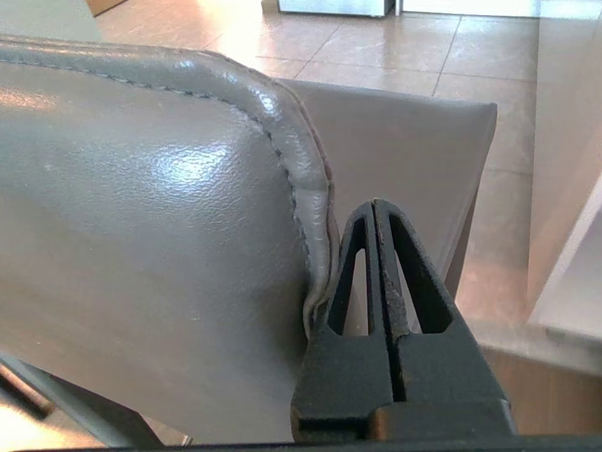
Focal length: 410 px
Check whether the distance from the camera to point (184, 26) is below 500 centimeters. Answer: yes
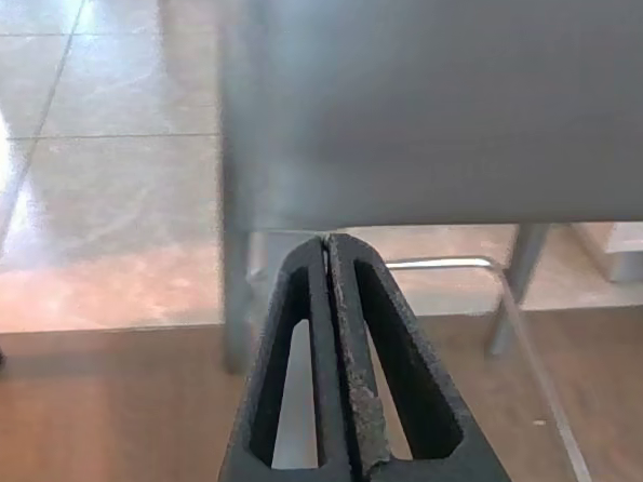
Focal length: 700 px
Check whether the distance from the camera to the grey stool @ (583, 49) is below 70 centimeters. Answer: yes
